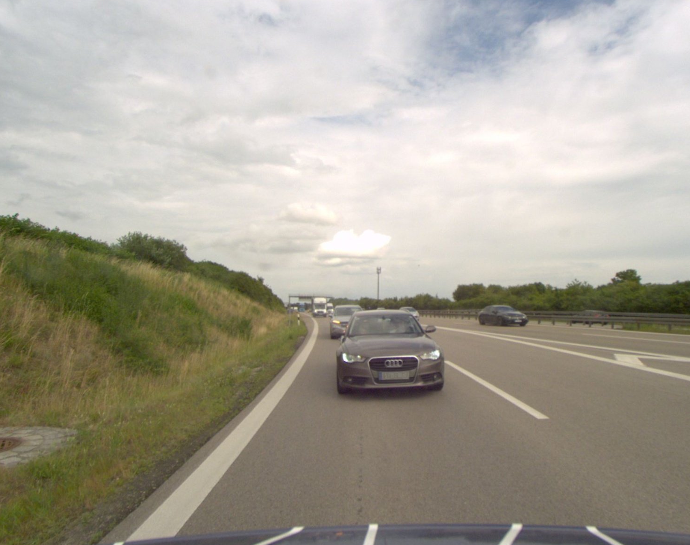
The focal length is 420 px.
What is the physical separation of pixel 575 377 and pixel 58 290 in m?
14.3

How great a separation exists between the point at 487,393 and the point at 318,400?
3132 millimetres

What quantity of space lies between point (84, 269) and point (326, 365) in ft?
34.8

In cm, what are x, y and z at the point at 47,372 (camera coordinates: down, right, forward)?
(217, -632, 944)

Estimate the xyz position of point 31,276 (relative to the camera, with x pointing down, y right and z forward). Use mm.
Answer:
(190, -8624, 12491)

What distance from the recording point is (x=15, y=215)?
87.3ft

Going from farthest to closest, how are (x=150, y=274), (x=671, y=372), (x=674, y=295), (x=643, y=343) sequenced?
1. (x=674, y=295)
2. (x=150, y=274)
3. (x=643, y=343)
4. (x=671, y=372)

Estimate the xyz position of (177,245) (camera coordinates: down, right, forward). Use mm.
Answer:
(-3477, -22378, 60230)

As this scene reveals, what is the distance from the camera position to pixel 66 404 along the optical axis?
7585 mm

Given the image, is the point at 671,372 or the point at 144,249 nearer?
the point at 671,372

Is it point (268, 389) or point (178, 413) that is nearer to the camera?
point (178, 413)

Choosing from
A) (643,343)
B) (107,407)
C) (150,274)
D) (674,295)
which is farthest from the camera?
(674,295)

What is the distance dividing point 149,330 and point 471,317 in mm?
25395

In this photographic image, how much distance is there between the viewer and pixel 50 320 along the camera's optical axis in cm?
1155

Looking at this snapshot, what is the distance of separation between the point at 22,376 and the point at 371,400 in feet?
22.6

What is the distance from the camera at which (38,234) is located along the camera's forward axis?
28.8 m

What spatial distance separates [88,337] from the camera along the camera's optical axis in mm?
12205

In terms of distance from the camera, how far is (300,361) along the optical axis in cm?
1311

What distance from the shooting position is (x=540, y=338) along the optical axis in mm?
18889

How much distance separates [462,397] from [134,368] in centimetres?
861

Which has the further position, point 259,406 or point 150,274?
point 150,274

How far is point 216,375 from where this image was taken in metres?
11.1

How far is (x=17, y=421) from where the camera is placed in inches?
265
